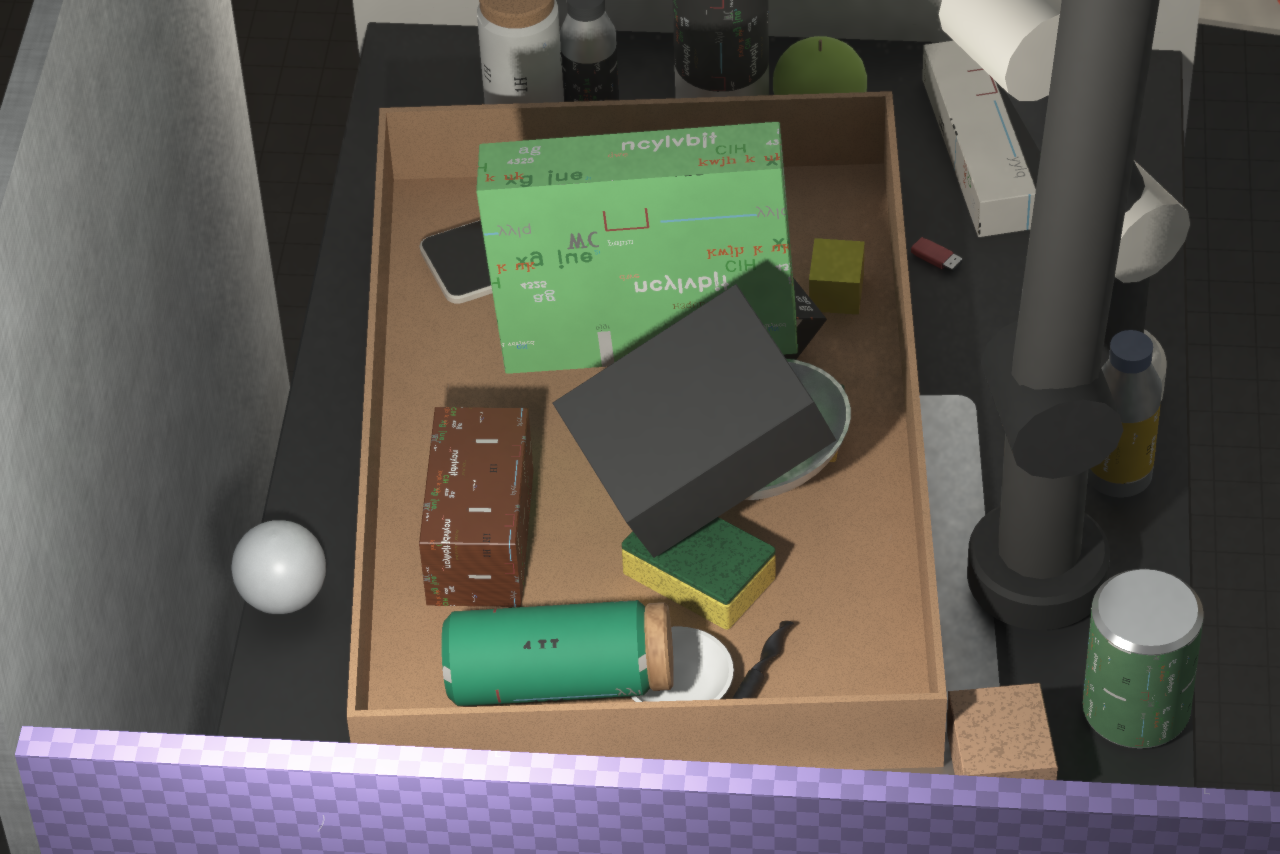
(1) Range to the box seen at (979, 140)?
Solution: 9.1ft.
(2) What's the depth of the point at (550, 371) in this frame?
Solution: 8.8ft.
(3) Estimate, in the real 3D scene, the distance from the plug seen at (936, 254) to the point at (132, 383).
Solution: 2.0ft.
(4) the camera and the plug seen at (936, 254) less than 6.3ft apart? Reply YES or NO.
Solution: NO.
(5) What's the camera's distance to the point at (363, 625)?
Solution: 8.0ft.
